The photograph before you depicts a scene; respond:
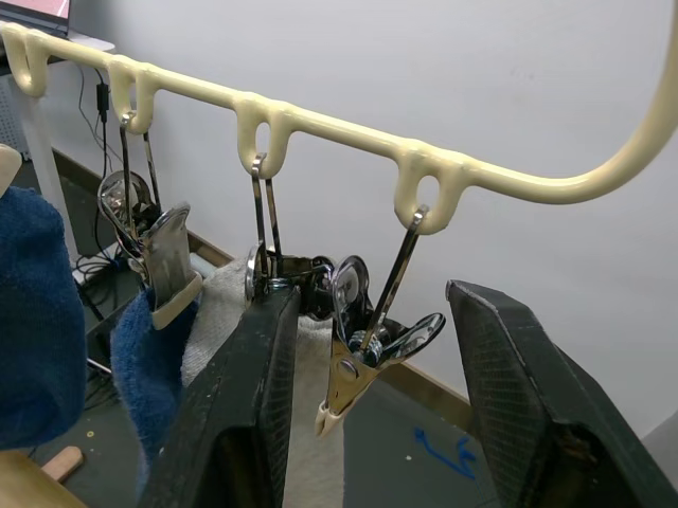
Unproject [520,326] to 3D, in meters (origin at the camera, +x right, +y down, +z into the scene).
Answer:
(0.033, 0.014, 0.075)

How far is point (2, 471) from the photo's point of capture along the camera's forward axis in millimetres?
240

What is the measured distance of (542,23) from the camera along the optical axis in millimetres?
612

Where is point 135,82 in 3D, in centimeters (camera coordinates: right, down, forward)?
(-6.3, -5.2, 12.6)

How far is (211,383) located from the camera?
66 mm

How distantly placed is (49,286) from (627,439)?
243 millimetres

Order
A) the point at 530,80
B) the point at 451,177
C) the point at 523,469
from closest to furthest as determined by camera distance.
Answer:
the point at 523,469, the point at 451,177, the point at 530,80

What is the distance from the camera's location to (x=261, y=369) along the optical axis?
2.68 inches

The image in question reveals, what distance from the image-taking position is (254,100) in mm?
116

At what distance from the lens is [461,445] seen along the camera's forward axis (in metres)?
0.967

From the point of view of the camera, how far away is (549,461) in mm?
62

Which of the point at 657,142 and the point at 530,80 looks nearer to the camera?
the point at 657,142

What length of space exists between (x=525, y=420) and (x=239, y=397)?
45mm

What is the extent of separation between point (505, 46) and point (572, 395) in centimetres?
71.9

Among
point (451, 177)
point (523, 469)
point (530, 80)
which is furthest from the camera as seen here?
point (530, 80)

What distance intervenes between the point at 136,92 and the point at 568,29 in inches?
26.62

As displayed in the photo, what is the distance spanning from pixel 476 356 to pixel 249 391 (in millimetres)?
49

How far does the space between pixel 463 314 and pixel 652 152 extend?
5.3cm

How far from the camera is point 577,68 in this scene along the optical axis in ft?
2.017

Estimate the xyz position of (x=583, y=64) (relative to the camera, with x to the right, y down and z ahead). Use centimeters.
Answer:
(36.0, -27.8, 60.9)

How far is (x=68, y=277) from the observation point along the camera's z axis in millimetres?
223

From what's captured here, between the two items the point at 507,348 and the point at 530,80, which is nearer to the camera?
the point at 507,348
